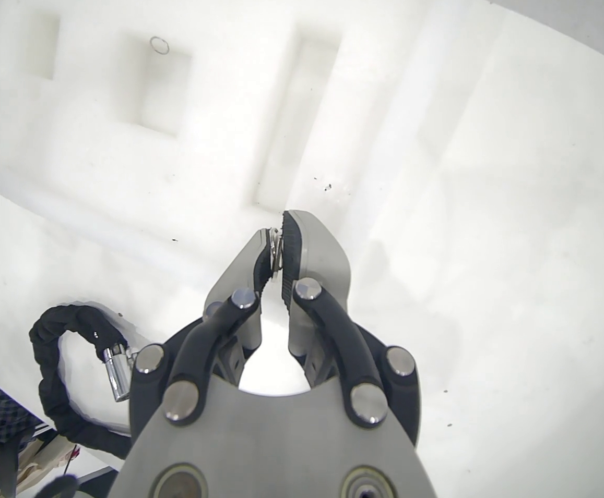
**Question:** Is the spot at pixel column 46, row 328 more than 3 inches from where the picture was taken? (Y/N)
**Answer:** Y

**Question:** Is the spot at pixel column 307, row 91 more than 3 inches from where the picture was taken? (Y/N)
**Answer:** Y

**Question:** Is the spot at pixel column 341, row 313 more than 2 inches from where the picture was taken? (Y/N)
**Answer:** Y

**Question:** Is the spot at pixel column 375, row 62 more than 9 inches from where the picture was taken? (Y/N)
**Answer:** N

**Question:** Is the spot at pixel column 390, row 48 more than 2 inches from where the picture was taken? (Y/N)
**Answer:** Y

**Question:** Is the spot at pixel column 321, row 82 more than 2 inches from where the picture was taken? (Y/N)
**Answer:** Y

